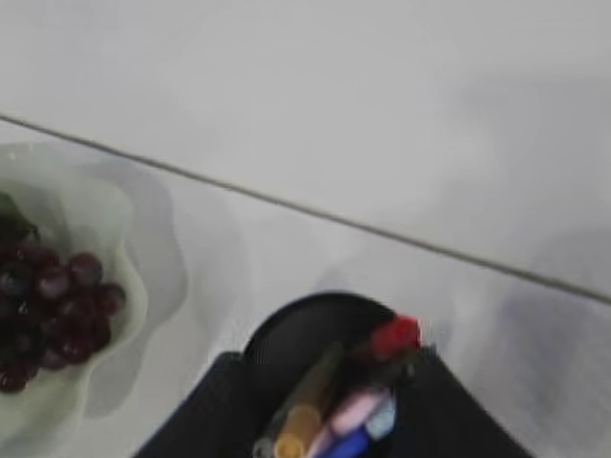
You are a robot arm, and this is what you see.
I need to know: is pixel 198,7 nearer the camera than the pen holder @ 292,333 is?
No.
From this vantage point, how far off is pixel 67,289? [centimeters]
37.4
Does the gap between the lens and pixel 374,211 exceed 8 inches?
Yes.
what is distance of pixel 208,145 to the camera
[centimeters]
48.3
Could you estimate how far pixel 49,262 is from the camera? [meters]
0.386
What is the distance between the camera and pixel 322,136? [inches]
18.4
